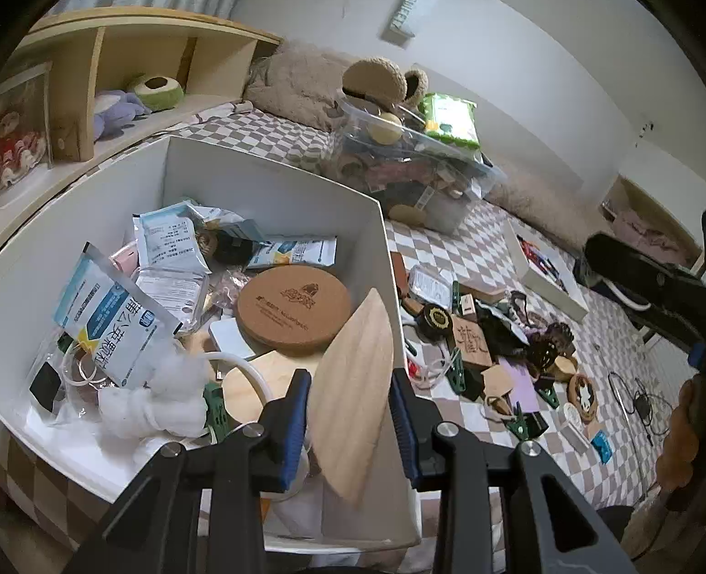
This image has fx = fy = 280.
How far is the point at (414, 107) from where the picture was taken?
approximately 41.8 cm
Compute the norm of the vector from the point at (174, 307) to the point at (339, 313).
approximately 12.8 cm
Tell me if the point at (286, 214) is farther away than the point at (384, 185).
no
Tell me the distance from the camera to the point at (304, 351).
approximately 19.5 cm
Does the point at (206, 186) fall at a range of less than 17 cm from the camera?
no
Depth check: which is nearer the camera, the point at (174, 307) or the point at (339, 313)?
the point at (174, 307)
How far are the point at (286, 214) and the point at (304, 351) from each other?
approximately 16.7 cm
